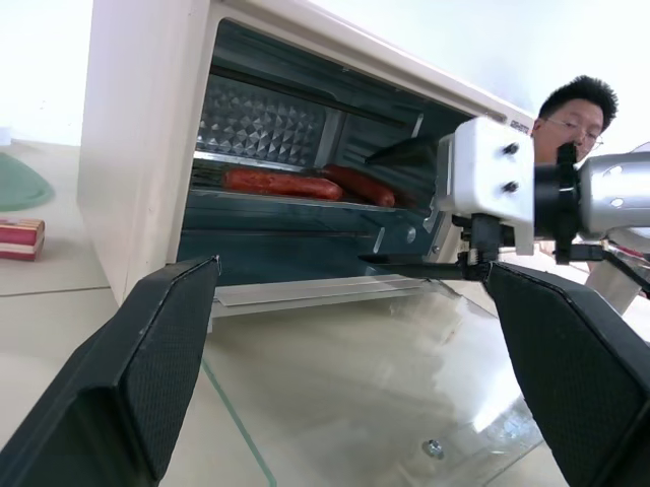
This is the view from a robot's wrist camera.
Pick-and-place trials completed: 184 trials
What's the range from the camera to point <540, 303>? I need it in centimeters. No need to be exact. Answer: roughly 8cm
What is the depth value of the point at <305, 201>? I need it in centimeters. No need to be exact. Answer: roughly 31cm
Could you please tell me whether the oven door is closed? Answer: No, it is open.
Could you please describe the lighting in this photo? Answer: The scene is brightly lit, with a washed-out white background and a darker oven interior.
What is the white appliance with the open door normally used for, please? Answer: Baking, roasting or heating food.
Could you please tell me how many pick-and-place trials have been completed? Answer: 184 trials.
